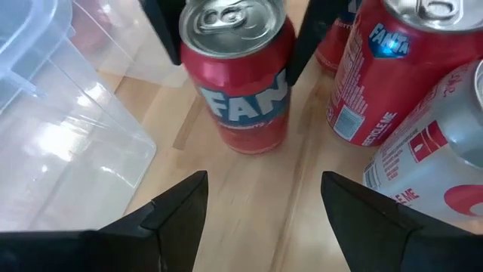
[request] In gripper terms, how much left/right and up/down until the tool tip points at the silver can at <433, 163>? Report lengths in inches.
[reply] 3.0 inches right, 0.3 inches up
